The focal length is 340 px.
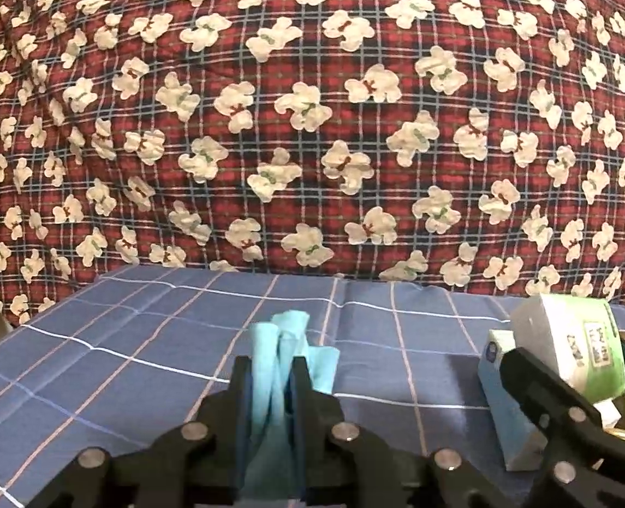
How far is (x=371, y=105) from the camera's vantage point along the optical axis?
1.377 ft

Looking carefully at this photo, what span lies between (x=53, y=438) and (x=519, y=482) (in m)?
0.334

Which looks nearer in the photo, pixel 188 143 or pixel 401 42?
pixel 401 42

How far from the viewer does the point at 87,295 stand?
39.3cm

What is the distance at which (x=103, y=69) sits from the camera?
0.421m

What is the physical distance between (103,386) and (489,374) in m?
0.338

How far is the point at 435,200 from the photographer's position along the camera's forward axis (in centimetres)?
46.0

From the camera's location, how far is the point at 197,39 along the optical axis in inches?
15.85

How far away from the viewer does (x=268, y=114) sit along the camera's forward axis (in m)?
0.431

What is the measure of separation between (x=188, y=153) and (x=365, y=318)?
1.125 feet

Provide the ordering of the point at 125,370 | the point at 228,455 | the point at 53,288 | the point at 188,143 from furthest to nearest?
the point at 53,288
the point at 188,143
the point at 125,370
the point at 228,455

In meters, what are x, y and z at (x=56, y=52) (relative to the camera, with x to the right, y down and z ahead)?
(-0.463, -0.406, 0.408)

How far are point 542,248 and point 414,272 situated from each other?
246 mm

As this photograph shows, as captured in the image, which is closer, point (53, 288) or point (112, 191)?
point (112, 191)

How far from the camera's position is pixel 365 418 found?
22.9cm

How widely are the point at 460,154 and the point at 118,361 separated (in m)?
0.497

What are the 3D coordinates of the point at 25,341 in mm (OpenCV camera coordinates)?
(-319, 92, 261)

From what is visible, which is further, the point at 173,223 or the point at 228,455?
the point at 173,223

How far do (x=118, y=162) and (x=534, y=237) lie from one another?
704 millimetres

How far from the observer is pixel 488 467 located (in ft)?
0.577

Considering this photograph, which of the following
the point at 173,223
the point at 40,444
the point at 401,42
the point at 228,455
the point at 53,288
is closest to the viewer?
the point at 228,455

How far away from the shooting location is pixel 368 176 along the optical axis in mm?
456

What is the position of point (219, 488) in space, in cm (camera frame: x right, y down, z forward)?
(-1.8, 4.8, 5.4)
